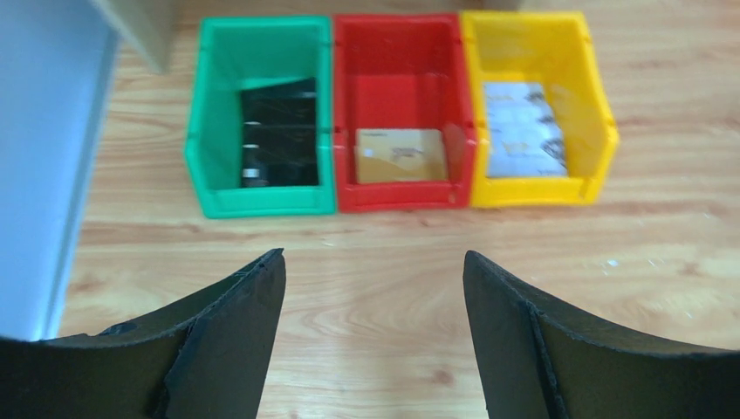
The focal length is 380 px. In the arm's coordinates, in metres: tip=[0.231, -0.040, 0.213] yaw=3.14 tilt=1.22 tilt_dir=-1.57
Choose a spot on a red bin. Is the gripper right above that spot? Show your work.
Red bin: at (401, 89)
Spot straight below the gripper: (374, 306)
Error right in the picture ≈ 0.028 m
Error up in the picture ≈ 0.232 m
Picture right, in the arm's axes = (cos(yaw), sin(yaw)) = (cos(3.14), sin(3.14)) = (-1.000, 0.002)
Picture up, in the arm's axes = (-sin(yaw), cos(yaw)) = (-0.002, -1.000)
Move = error right × picture right + error up × picture up = 0.028 × (-1.000, 0.002) + 0.232 × (-0.002, -1.000) = (-0.028, -0.232) m
Goal = tip + move = (0.231, -0.040) + (-0.028, -0.232) = (0.203, -0.272) m
Distance to move = √((-0.028)² + (-0.232)²) = 0.234 m
Lined up (within 0.02 m)? 0.234 ≥ 0.02, so no
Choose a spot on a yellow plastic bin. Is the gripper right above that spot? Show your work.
Yellow plastic bin: at (531, 48)
Spot straight below the gripper: (374, 306)
Error right in the picture ≈ 0.159 m
Error up in the picture ≈ 0.254 m
Picture right, in the arm's axes = (cos(yaw), sin(yaw)) = (cos(3.14), sin(3.14)) = (-1.000, 0.002)
Picture up, in the arm's axes = (-sin(yaw), cos(yaw)) = (-0.002, -1.000)
Move = error right × picture right + error up × picture up = 0.159 × (-1.000, 0.002) + 0.254 × (-0.002, -1.000) = (-0.160, -0.254) m
Goal = tip + move = (0.231, -0.040) + (-0.160, -0.254) = (0.071, -0.294) m
Distance to move = √((-0.160)² + (-0.254)²) = 0.300 m
Lined up (within 0.02 m)? 0.300 ≥ 0.02, so no
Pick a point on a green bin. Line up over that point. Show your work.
Green bin: at (263, 52)
Spot straight below the gripper: (374, 306)
Error right in the picture ≈ -0.114 m
Error up in the picture ≈ 0.245 m
Picture right, in the arm's axes = (cos(yaw), sin(yaw)) = (cos(3.14), sin(3.14)) = (-1.000, 0.002)
Picture up, in the arm's axes = (-sin(yaw), cos(yaw)) = (-0.002, -1.000)
Move = error right × picture right + error up × picture up = -0.114 × (-1.000, 0.002) + 0.245 × (-0.002, -1.000) = (0.114, -0.245) m
Goal = tip + move = (0.231, -0.040) + (0.114, -0.245) = (0.345, -0.285) m
Distance to move = √(0.114² + (-0.245)²) = 0.270 m
Lined up before the move (within 0.02 m)? 0.270 ≥ 0.02, so no
